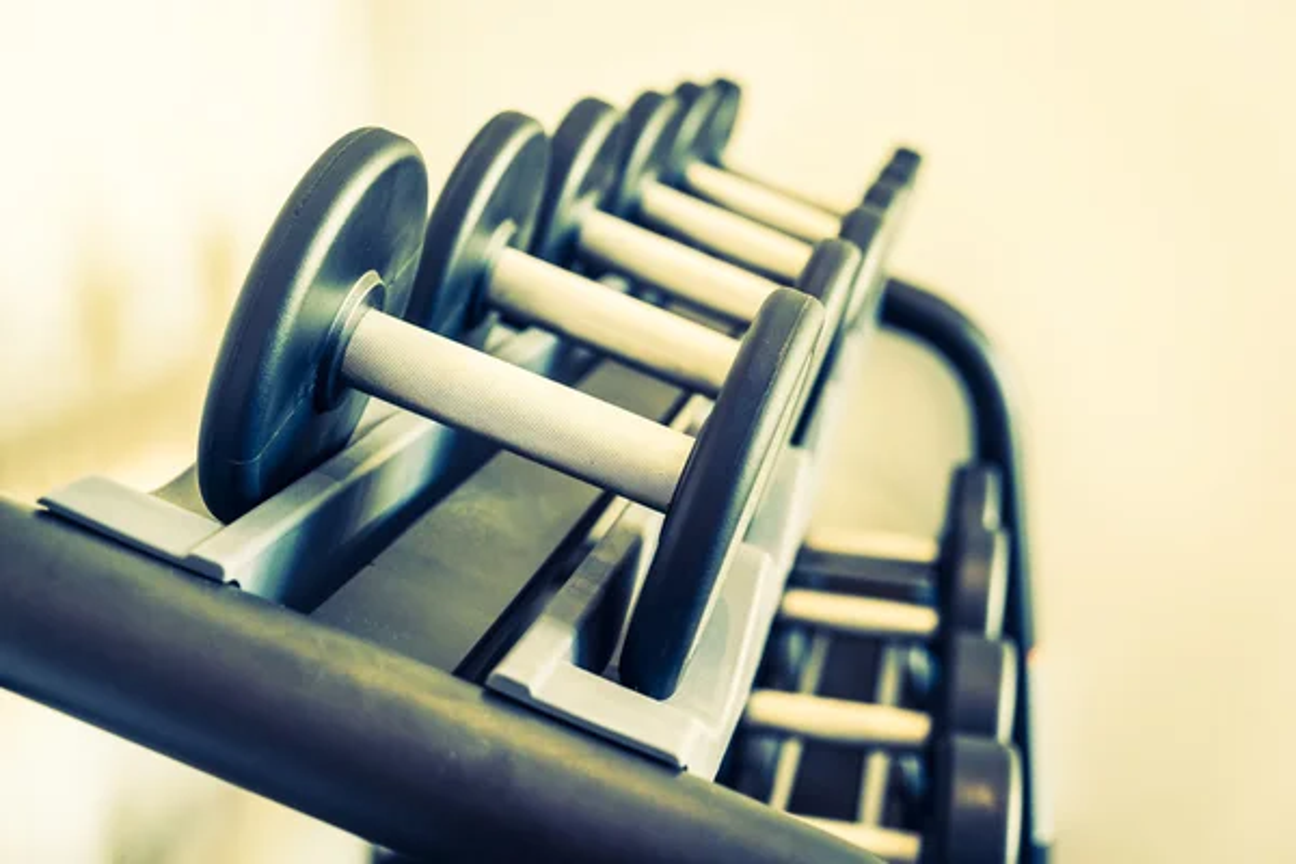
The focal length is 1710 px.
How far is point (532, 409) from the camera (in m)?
0.616
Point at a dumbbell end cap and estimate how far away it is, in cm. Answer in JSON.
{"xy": [478, 225], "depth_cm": 68.2}
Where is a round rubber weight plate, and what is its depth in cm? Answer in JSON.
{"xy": [720, 489], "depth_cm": 54.7}
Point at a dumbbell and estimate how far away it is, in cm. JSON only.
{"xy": [383, 355], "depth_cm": 61.4}
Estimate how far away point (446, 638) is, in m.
0.624
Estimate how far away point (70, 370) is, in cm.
70.4
